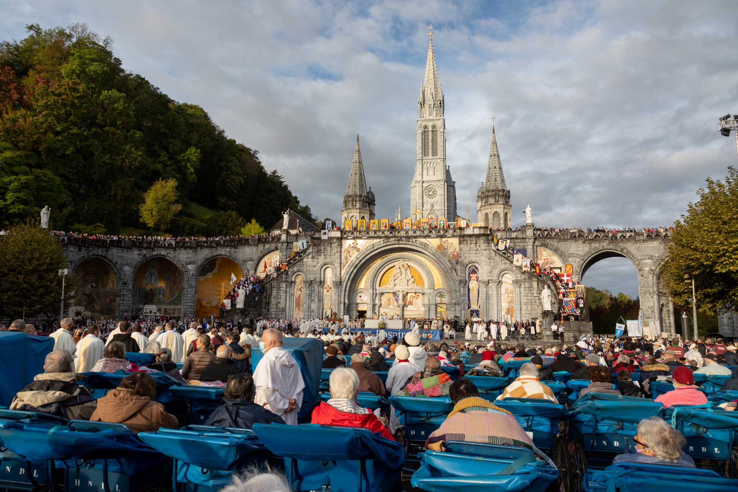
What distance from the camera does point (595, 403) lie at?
5344 mm

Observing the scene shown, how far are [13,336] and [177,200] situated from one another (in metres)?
46.0

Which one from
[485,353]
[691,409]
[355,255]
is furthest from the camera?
[355,255]

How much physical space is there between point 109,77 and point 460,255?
36.5 meters

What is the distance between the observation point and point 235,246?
40906 millimetres

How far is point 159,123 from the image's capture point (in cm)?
5119

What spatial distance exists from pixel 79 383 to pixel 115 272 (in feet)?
117

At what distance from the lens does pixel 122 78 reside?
51594 mm

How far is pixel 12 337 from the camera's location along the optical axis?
623 centimetres

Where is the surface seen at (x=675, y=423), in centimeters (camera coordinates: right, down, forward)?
(335, 194, 550)

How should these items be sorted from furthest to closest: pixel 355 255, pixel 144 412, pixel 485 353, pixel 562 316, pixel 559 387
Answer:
pixel 355 255
pixel 562 316
pixel 485 353
pixel 559 387
pixel 144 412

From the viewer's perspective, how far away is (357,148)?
66.5m

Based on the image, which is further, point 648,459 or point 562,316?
point 562,316

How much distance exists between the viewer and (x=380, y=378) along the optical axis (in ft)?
27.0

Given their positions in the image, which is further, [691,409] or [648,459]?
[691,409]

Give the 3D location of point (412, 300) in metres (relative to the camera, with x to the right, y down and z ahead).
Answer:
(3.22, 3.99, 37.09)

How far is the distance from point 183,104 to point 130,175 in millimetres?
18193

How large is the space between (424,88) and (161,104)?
37.8m

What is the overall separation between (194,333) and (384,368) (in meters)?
4.71

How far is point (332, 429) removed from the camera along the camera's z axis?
134 inches

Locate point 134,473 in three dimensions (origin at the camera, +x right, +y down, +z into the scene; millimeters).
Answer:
(-1859, 1801, 3980)

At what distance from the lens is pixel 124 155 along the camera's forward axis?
43875 millimetres

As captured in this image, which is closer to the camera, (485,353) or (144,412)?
(144,412)
